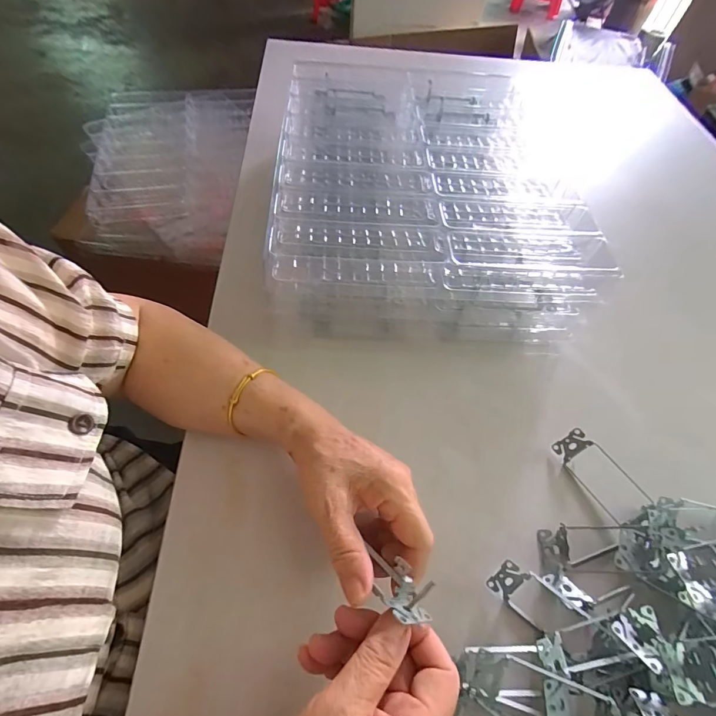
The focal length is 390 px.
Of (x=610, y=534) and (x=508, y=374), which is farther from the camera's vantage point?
(x=508, y=374)

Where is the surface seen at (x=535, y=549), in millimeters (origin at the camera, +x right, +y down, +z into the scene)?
(155, 168, 344)

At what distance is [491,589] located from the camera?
32.5 cm

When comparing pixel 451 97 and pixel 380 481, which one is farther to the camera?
pixel 451 97

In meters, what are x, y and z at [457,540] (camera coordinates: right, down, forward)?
(0.088, 0.162, 0.350)

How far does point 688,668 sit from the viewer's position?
0.271 m

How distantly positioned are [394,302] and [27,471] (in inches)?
12.43

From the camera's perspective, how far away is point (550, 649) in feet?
0.911

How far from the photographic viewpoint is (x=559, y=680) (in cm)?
26.5

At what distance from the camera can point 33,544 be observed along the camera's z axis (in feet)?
0.658

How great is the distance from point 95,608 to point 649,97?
116.9 centimetres

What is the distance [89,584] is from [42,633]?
0.030m

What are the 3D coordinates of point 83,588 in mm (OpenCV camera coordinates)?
(-154, 129, 220)

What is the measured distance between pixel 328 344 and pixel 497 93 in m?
0.468

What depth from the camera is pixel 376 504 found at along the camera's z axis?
0.281 meters

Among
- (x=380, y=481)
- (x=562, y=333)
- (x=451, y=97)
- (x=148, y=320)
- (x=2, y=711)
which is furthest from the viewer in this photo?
(x=451, y=97)

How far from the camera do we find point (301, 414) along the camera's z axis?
0.319 m

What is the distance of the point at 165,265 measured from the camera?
2.782ft

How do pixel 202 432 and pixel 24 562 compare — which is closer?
pixel 24 562

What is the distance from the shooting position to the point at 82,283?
29.4 centimetres

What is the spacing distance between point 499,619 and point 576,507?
4.88 inches

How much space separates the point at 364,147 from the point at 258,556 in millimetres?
489

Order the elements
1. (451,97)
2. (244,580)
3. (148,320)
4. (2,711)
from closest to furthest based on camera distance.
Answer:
(2,711), (244,580), (148,320), (451,97)
